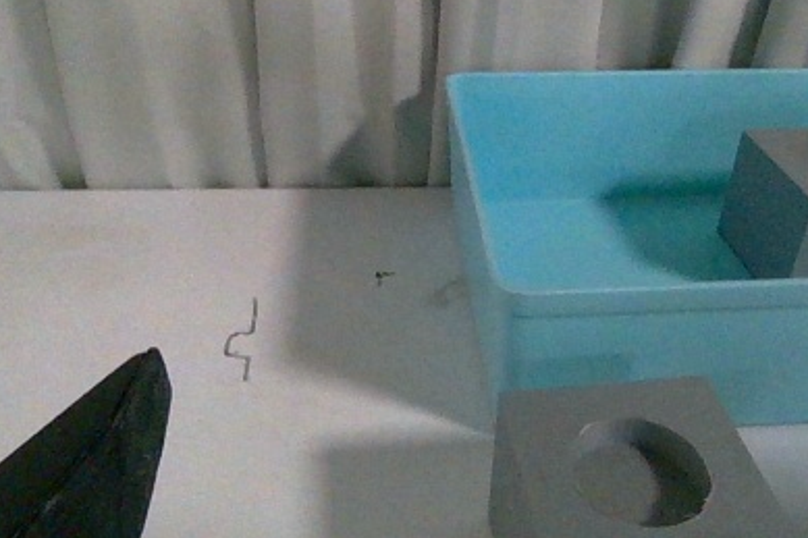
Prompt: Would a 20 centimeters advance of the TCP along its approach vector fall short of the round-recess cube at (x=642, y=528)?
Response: no

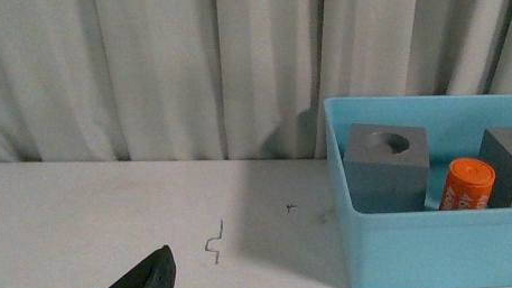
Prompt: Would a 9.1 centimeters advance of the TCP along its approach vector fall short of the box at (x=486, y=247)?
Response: yes

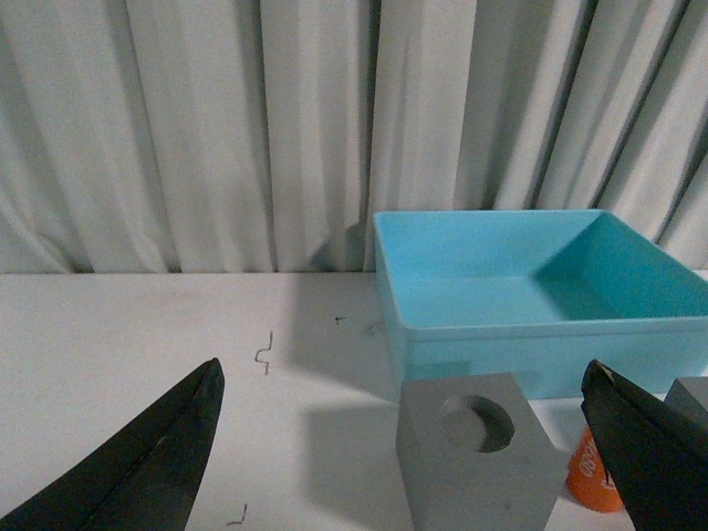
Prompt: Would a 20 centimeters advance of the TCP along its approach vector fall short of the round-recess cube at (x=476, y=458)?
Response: no

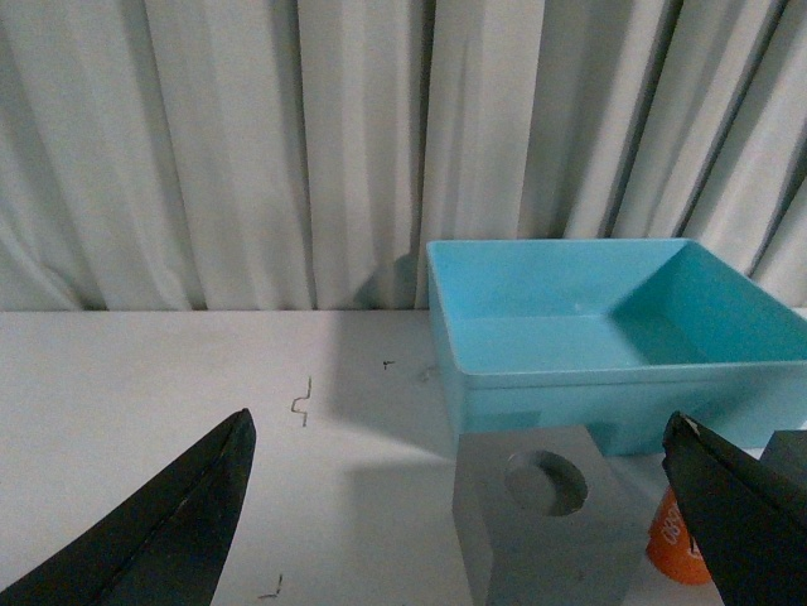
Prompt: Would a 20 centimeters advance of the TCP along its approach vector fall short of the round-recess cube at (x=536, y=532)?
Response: no

